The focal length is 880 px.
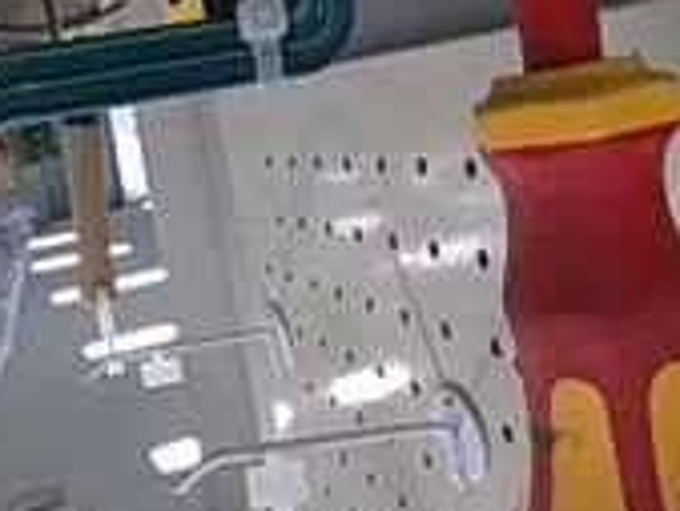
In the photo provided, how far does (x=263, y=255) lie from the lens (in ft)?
1.537

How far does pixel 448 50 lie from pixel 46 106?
0.153 m

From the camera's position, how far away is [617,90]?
0.095 metres

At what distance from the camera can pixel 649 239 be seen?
0.101 meters

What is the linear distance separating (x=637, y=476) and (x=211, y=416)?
9.723 ft

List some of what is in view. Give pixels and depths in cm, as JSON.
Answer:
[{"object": "red-yellow screwdriver", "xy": [609, 307], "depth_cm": 10.0}]

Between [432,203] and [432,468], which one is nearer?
[432,203]

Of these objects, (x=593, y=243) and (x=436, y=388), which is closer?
(x=593, y=243)

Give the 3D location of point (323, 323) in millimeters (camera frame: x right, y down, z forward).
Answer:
(-8, 31, 411)

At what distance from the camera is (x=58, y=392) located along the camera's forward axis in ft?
12.111

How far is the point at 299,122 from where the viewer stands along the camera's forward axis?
0.383 m

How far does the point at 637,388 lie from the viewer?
3.98 inches

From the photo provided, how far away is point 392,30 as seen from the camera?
0.356 metres

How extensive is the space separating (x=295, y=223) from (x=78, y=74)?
272mm

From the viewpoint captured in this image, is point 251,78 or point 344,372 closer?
point 251,78

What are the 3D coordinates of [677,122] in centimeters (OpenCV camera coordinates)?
(3.8, -1.5, 9.9)

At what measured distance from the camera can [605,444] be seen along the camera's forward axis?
10.3 cm
